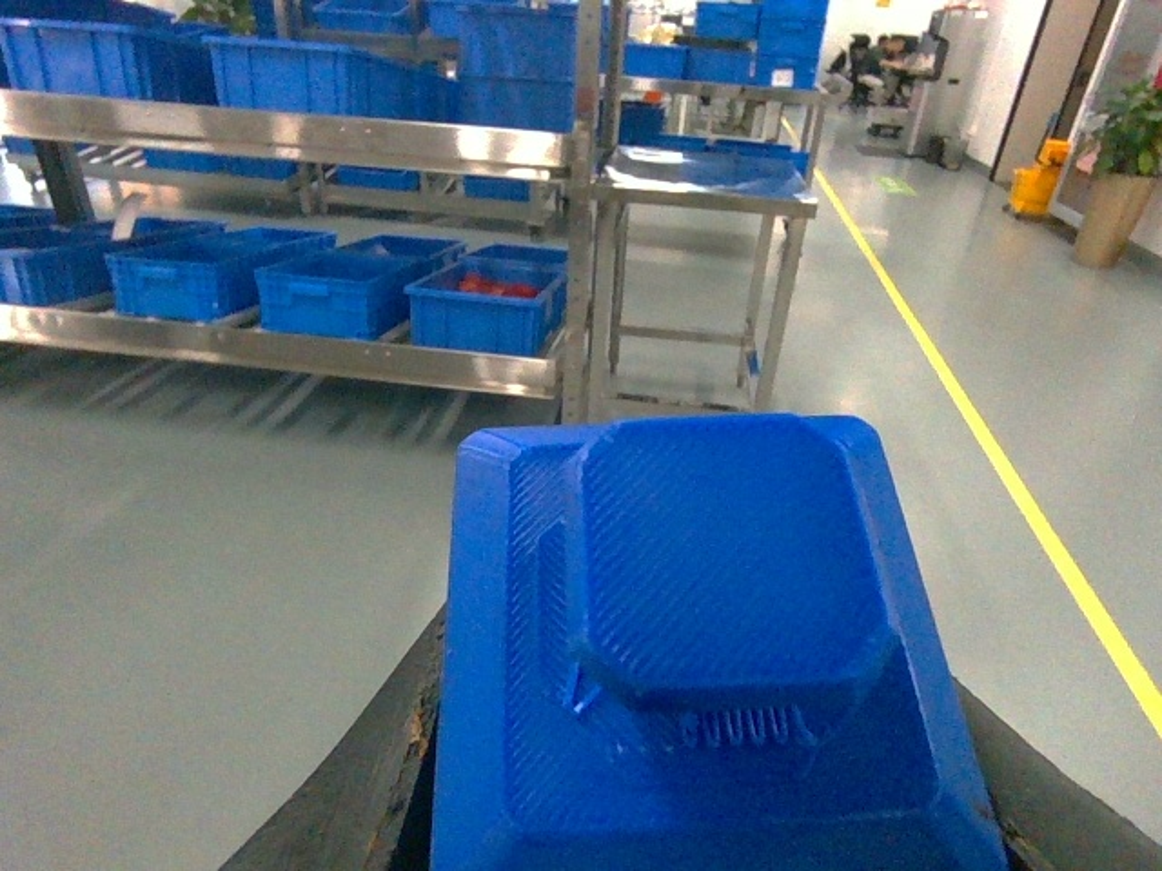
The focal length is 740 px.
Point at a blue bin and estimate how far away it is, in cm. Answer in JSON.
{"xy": [699, 681], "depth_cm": 5.9}
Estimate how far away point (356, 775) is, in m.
0.066
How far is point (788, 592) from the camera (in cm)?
6.3
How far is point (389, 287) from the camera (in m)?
2.052
